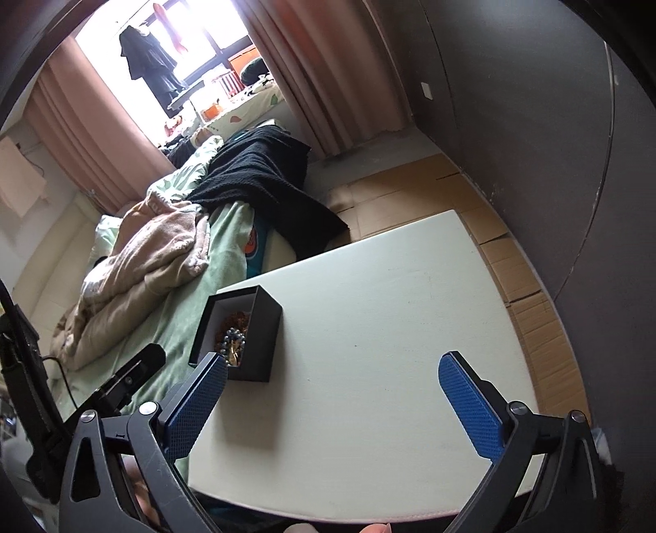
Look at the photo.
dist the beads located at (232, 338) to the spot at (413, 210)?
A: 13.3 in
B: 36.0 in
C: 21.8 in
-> B
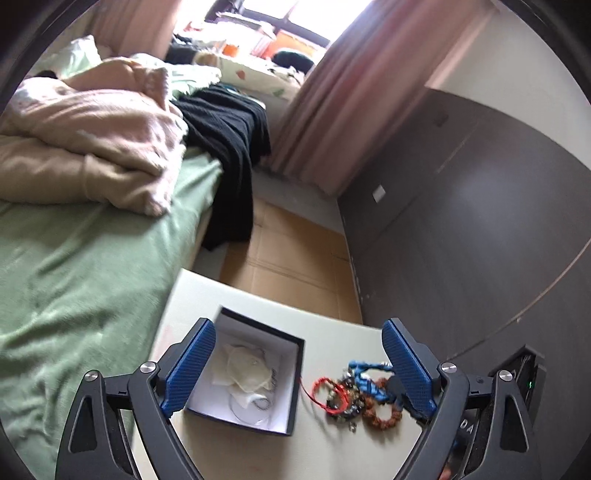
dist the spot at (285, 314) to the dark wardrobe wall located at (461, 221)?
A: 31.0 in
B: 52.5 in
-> A
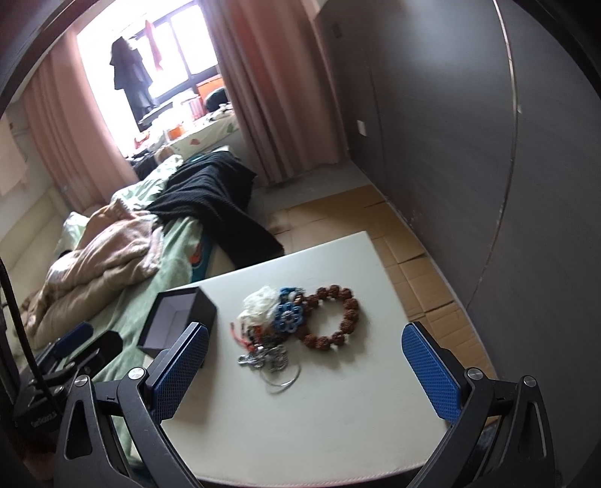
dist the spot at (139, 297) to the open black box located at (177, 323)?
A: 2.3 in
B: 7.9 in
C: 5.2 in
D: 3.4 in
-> B
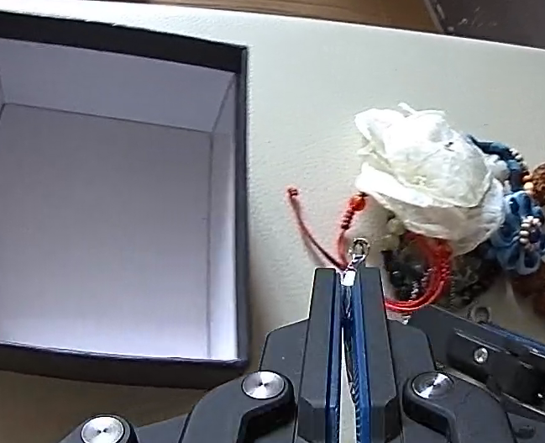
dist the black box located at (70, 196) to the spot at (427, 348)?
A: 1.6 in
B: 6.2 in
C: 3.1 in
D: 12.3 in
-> B
